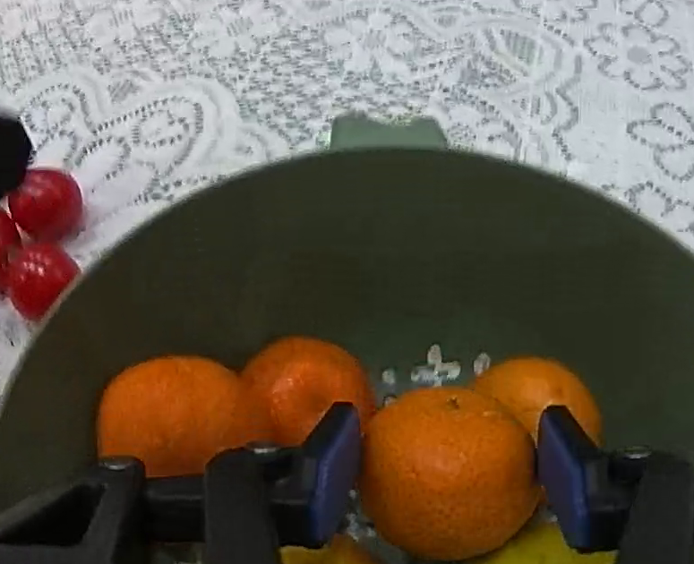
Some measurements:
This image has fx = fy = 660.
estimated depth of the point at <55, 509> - 80 mm
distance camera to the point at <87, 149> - 298 mm
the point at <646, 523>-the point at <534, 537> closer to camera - The point at <646, 523>
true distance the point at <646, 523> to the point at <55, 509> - 76 mm
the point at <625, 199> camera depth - 276 mm
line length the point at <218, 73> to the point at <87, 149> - 78 mm
